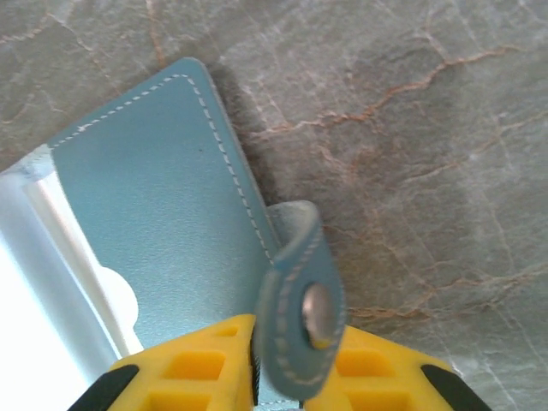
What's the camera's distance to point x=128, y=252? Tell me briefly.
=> I'd estimate 0.099 meters.
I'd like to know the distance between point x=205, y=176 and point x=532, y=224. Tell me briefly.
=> approx 0.078 meters
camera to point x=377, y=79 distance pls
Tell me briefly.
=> About 0.076 meters.
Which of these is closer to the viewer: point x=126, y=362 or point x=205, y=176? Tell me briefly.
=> Looks like point x=126, y=362.
